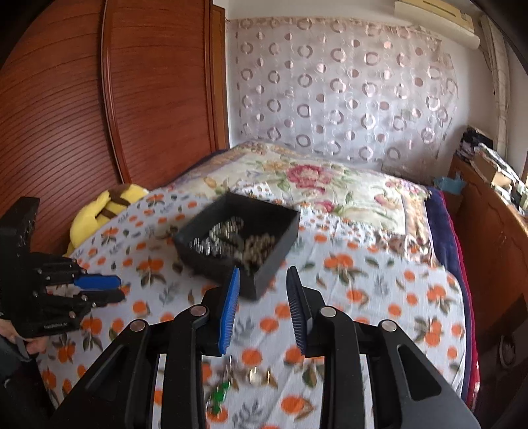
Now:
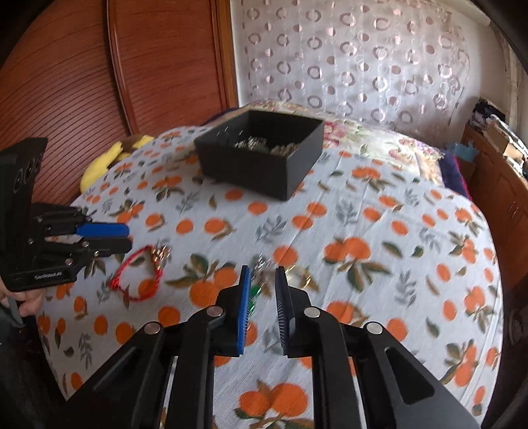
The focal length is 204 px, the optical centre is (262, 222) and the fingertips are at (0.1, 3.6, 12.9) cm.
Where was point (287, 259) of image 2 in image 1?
[253, 360]
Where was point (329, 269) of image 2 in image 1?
[287, 369]
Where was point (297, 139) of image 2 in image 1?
[272, 230]
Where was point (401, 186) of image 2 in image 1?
[372, 273]
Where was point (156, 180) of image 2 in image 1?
[140, 259]
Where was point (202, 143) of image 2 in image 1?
[178, 243]
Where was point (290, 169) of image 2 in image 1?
[260, 277]
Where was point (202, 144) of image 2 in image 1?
[178, 243]
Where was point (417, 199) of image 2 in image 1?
[387, 287]
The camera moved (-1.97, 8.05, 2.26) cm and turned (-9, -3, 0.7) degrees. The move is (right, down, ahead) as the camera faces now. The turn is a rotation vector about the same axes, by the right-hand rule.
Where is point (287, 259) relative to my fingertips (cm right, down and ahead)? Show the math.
In image 1: (253, 360)
Lens distortion: too large to triangulate
Depth by eye ≈ 17.1 cm
Right of the camera = (x − centre x) × depth / focal length = (287 − 262) × 17.1 / 204 = 2.1 cm
Down from the camera = (y − centre y) × depth / focal length = (259 − 222) × 17.1 / 204 = 3.1 cm
From the fingertips = (right, down, depth) − fingertips = (2.1, 3.1, 17.1) − (0.1, 3.6, 12.9) = (2.0, -0.5, 4.2) cm
Between the fingers? no
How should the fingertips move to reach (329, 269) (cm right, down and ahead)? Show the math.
In image 1: (287, 369)
Lens distortion: too large to triangulate
Depth by eye ≈ 16.1 cm
Right of the camera ≈ 5.5 cm
Down from the camera ≈ 3.9 cm
From the fingertips = (right, down, depth) − fingertips = (5.5, 3.9, 16.1) − (0.1, 3.6, 12.9) = (5.4, 0.3, 3.2) cm
Between the fingers? no
